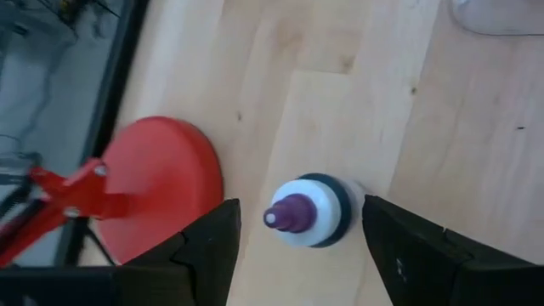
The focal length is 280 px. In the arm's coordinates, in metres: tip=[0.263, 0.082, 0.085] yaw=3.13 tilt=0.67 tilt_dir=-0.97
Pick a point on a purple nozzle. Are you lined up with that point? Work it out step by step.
Purple nozzle: at (295, 220)
Going straight down, the gripper lands at: (319, 204)
Gap right in the picture ~ -0.009 m
Gap up in the picture ~ -0.007 m
Picture right, in the arm's axes = (cos(yaw), sin(yaw)) = (cos(3.13), sin(3.13)) = (-1.000, 0.012)
Picture up, in the arm's axes = (-sin(yaw), cos(yaw)) = (-0.012, -1.000)
Move = gap right * picture right + gap up * picture up = -0.009 * (-1.000, 0.012) + (-0.007) * (-0.012, -1.000) = (0.009, 0.007) m
New position = tip + move = (0.263, 0.082) + (0.009, 0.007) = (0.272, 0.089) m
Distance to move = sqrt(0.009**2 + 0.007**2) = 0.011 m
Lined up (within 0.02 m)? 0.011 < 0.02, so yes
